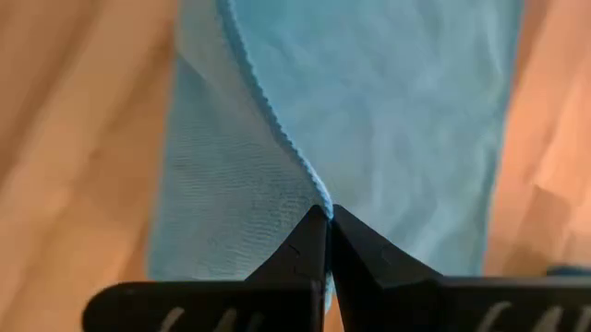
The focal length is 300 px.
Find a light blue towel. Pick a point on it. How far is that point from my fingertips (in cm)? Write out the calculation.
Where the fingertips would meet: at (326, 218), depth ≈ 10.9 cm
Light blue towel: at (376, 74), depth ≈ 22.7 cm
Forward = object depth - fingertip depth = 22.7 - 10.9 = 11.8 cm
Right of the fingertips ≈ 5.0 cm
Down from the fingertips ≈ -9.0 cm
Straight-line distance = √(forward² + right² + down²) = √(11.8² + 5.0² + (-9.0)²) = 15.7 cm
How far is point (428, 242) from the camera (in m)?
0.230
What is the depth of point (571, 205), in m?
0.249
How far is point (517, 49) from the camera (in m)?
0.248
